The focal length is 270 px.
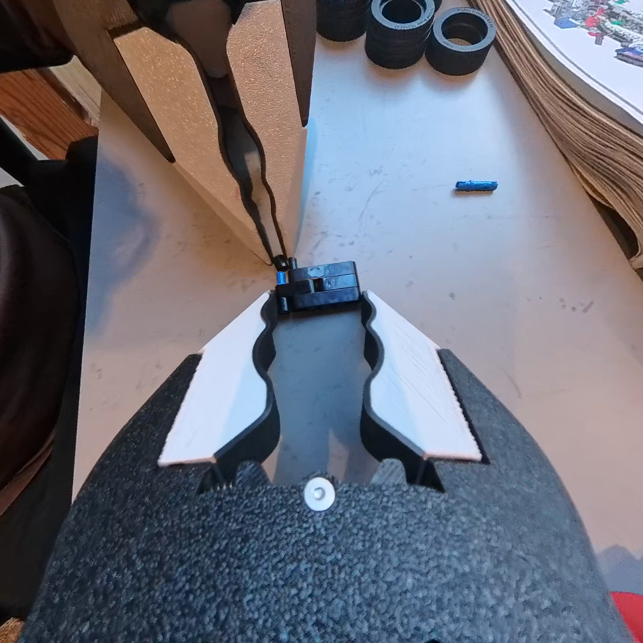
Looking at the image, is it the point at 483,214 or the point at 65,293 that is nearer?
the point at 483,214

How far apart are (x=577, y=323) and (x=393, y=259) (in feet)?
0.346

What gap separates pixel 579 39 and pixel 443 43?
8.2cm

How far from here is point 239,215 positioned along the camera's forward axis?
0.133 metres

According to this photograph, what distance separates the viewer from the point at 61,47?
0.206 m

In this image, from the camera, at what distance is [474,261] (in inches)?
6.23

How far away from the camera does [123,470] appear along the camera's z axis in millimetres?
59

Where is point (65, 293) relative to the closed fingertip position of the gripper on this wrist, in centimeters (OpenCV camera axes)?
(-23.1, -1.2, 9.1)

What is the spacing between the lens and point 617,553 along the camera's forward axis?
12.2 centimetres

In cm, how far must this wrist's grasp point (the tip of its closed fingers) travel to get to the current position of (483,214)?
11.3

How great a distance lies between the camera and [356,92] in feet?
0.628

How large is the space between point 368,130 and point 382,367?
174 millimetres

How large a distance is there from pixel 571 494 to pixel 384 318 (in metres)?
0.126

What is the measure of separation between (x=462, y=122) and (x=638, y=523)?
0.788 feet

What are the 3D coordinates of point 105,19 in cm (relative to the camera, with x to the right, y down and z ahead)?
(-7.7, -10.8, 9.6)

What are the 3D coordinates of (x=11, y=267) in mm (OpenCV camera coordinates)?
(-237, -42, 207)

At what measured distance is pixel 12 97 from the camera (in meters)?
0.589

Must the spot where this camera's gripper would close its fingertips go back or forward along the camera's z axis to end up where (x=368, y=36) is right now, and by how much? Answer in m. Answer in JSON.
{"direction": "forward", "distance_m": 0.035}

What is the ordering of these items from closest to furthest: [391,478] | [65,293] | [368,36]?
[391,478] < [368,36] < [65,293]

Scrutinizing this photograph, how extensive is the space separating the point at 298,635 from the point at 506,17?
1.038 ft

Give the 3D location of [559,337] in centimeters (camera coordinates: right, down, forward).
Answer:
(12.9, 0.9, 14.6)

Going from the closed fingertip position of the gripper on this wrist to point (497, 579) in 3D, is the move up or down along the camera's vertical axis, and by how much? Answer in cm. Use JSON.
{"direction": "down", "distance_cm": 5.4}

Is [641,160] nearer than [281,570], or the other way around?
[281,570]

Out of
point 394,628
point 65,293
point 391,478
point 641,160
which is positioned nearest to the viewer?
point 394,628

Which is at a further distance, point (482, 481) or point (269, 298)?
point (269, 298)

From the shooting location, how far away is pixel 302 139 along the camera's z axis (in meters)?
0.125

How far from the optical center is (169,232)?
0.170 meters
